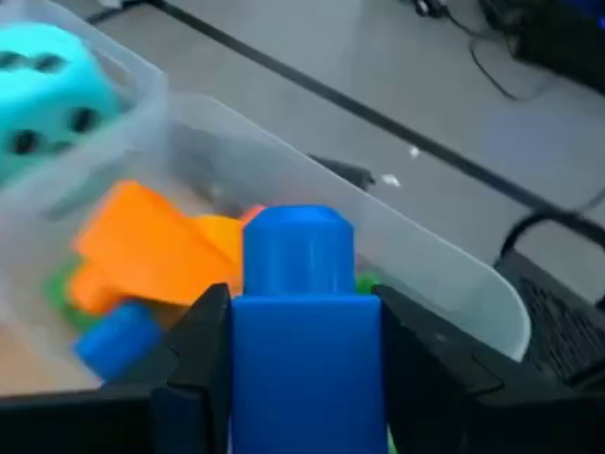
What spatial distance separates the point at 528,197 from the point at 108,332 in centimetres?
150.6

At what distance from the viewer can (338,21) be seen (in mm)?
1956

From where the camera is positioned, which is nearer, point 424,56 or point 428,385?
point 428,385

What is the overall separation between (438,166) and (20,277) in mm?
1432

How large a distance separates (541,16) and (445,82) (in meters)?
0.468

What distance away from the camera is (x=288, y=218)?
97mm

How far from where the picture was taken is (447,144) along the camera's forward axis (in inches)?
61.64

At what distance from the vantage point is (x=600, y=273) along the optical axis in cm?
126.7

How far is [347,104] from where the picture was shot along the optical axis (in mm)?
1633

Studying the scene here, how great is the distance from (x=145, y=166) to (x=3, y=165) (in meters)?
0.071

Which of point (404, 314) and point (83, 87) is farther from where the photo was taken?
point (83, 87)

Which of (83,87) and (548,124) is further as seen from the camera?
(548,124)

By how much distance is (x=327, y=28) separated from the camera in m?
1.910

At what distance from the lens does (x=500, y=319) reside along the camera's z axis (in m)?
0.181

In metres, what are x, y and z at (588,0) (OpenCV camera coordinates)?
(1.027, -0.817, 1.735)

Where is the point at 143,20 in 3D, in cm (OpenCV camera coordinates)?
(-65.7, -85.2, 181.7)

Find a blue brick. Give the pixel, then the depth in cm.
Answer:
(299,339), 8.8 cm

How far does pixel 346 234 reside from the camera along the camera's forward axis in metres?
0.099
